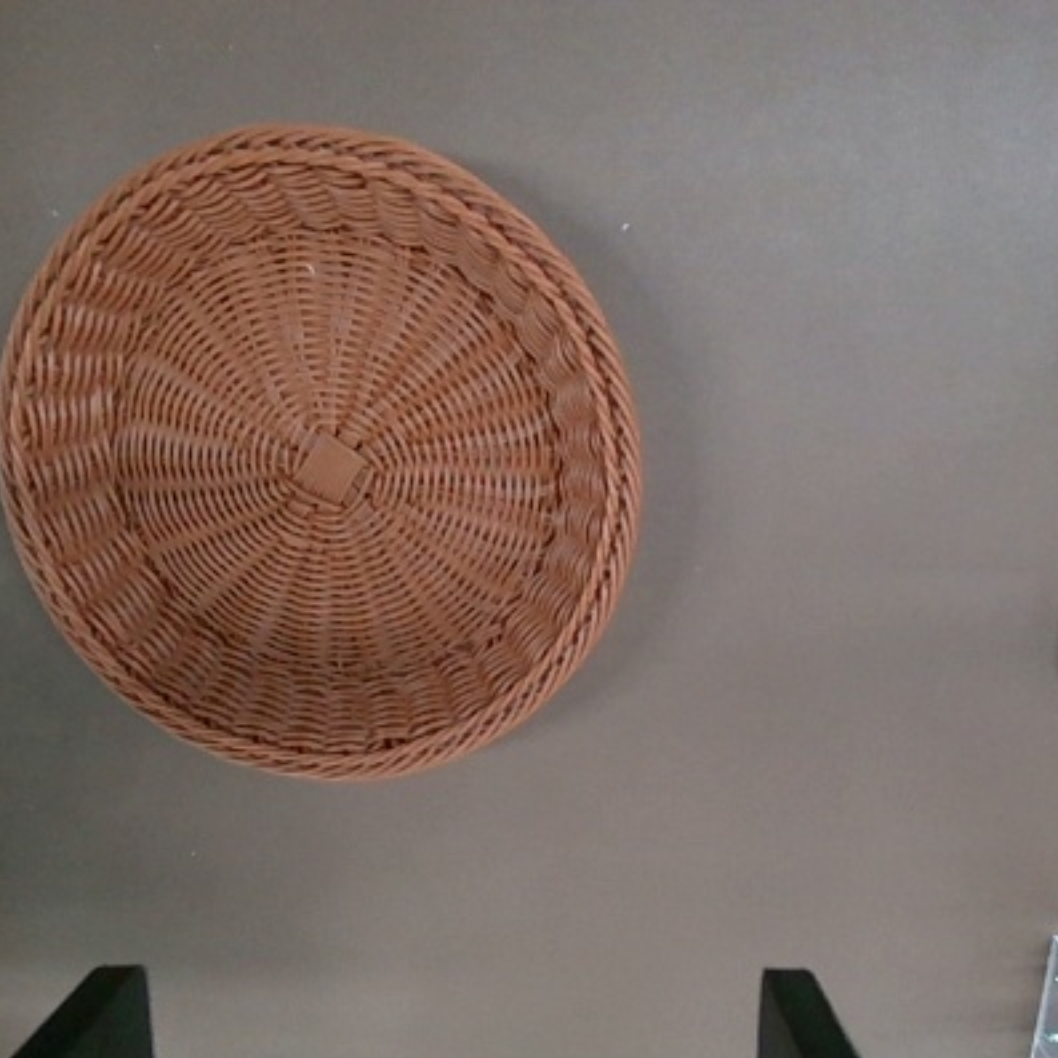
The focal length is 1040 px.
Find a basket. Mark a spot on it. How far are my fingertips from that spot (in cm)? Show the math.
Where the fingertips would meet: pixel (463, 984), depth ≈ 16.3 cm
Basket: pixel (315, 433), depth ≈ 49.6 cm
Forward = object depth − fingertip depth = 49.6 − 16.3 = 33.3 cm
Right of the fingertips ≈ -9.6 cm
Down from the fingertips ≈ -15.8 cm
Distance = √(forward² + right² + down²) = √(33.3² + (-9.6)² + (-15.8)²) = 38.1 cm
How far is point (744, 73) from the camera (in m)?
0.454
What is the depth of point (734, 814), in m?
0.574
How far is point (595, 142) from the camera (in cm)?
46.4
